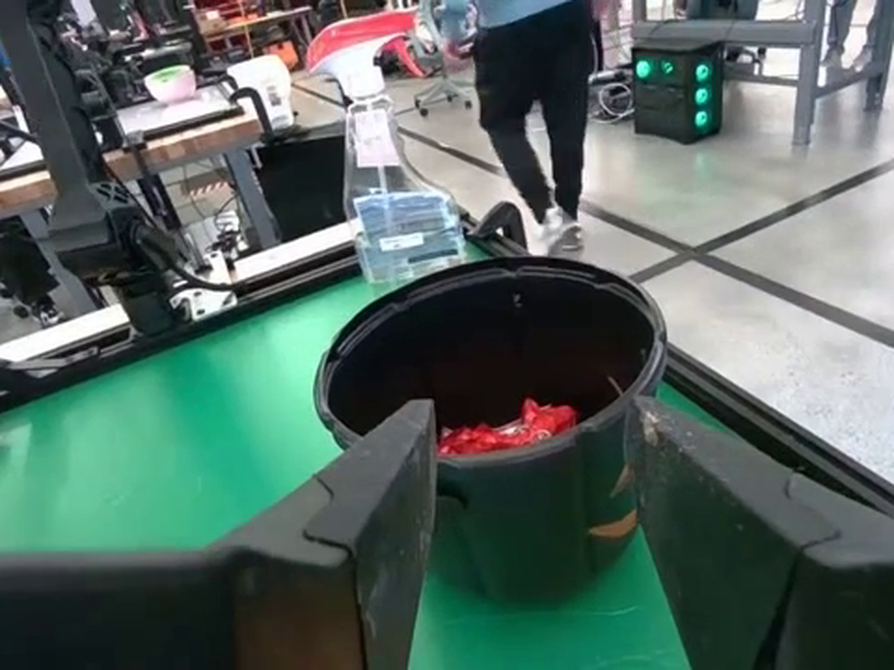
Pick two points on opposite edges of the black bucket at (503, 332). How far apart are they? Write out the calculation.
Actual size ≈ 19.0 cm
Edge pixels: (454, 581), (510, 258)
Apparent size = √((510 − 454)² + (581 − 258)²) = 328 px
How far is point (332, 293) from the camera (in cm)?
68.5
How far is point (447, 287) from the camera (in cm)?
38.1
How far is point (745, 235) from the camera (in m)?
2.328
